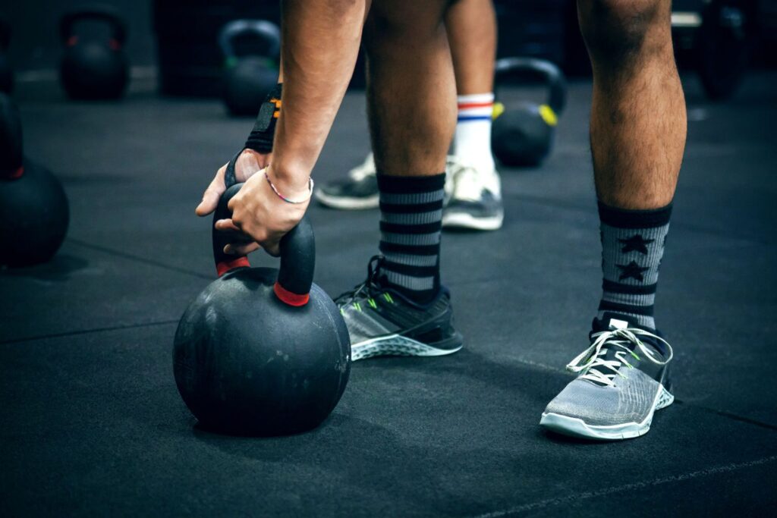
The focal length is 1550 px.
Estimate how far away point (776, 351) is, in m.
2.095
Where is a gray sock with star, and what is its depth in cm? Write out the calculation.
Pixel: (632, 261)
Edges: (628, 317), (635, 211)
Size in the image = √((635 − 628)² + (317 − 211)²) = 106 px
True size ≈ 12.8 cm
Distance from the camera = focal length × true size ÷ size in the image = 1550 × 12.8 ÷ 106 = 187.2 cm
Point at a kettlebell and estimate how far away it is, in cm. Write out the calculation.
Pixel: (261, 341)
Edges: (235, 157), (261, 434)
Size in the image = √((261 − 235)² + (434 − 157)²) = 278 px
True size ≈ 30.7 cm
Distance from the camera = focal length × true size ÷ size in the image = 1550 × 30.7 ÷ 278 = 171.2 cm
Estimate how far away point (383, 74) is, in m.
2.039
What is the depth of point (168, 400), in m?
1.853
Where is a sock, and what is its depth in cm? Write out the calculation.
Pixel: (412, 234)
Edges: (410, 177), (415, 301)
Size in the image = √((415 − 410)² + (301 − 177)²) = 124 px
True size ≈ 16.5 cm
Distance from the camera = focal length × true size ÷ size in the image = 1550 × 16.5 ÷ 124 = 206.2 cm
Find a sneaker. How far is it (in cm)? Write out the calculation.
Pixel: (614, 384)
Edges: (570, 434), (655, 334)
Size in the image = √((655 − 570)² + (434 − 334)²) = 131 px
True size ≈ 15.4 cm
Distance from the camera = focal length × true size ÷ size in the image = 1550 × 15.4 ÷ 131 = 182.2 cm
